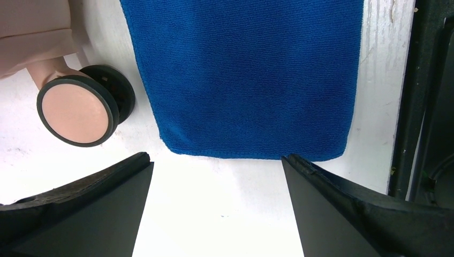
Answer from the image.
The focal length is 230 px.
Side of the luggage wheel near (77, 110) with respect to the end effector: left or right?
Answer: left
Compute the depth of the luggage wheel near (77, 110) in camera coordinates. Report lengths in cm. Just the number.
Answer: 16.4
